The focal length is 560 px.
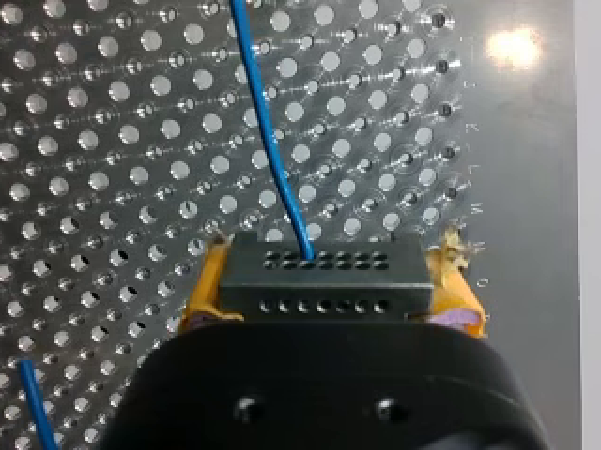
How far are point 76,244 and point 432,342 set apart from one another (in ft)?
0.809

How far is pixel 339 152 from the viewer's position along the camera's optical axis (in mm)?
272

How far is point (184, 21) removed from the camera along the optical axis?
0.260 metres

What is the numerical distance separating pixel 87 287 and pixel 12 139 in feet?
0.265

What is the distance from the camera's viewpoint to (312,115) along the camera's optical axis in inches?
10.56

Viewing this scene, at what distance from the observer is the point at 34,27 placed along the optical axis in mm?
263

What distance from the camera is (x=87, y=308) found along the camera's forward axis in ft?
0.981

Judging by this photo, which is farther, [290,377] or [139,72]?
[139,72]

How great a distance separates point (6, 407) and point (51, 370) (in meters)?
0.036

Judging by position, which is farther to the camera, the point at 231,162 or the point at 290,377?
the point at 231,162

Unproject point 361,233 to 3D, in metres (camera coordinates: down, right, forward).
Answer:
(0.004, 0.031, 0.283)

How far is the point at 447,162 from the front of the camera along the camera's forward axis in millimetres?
272

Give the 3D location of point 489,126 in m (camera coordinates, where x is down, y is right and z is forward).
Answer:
(-0.047, 0.090, 0.266)

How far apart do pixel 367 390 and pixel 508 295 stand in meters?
0.236

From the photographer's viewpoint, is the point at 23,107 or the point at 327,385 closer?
the point at 327,385

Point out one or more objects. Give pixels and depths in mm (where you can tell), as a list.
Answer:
- blue cable (269,141)
- black connector (322,282): 112 mm
- perforated table (68,141): 276 mm

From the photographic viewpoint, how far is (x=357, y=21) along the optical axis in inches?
10.10

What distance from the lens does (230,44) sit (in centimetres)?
26.2
